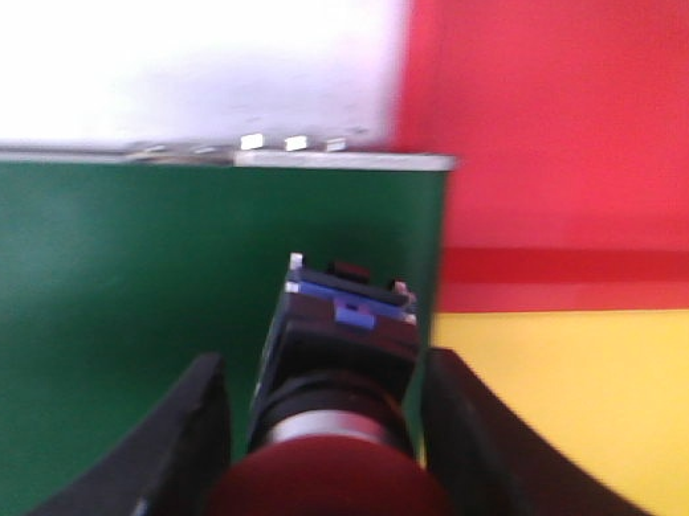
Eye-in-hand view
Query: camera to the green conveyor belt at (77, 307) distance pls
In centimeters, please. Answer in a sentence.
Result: The green conveyor belt at (77, 307) appears at a camera distance of 19.7 centimeters.
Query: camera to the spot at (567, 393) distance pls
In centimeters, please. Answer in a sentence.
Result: The spot at (567, 393) appears at a camera distance of 34.7 centimeters.
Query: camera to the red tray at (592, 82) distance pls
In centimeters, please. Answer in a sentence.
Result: The red tray at (592, 82) appears at a camera distance of 31.6 centimeters.
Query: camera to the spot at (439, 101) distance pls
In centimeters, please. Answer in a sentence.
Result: The spot at (439, 101) appears at a camera distance of 29.2 centimeters.
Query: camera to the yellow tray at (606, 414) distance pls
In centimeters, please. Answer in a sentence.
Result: The yellow tray at (606, 414) appears at a camera distance of 35.8 centimeters.
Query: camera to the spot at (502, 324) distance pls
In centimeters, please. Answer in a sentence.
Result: The spot at (502, 324) appears at a camera distance of 32.5 centimeters.
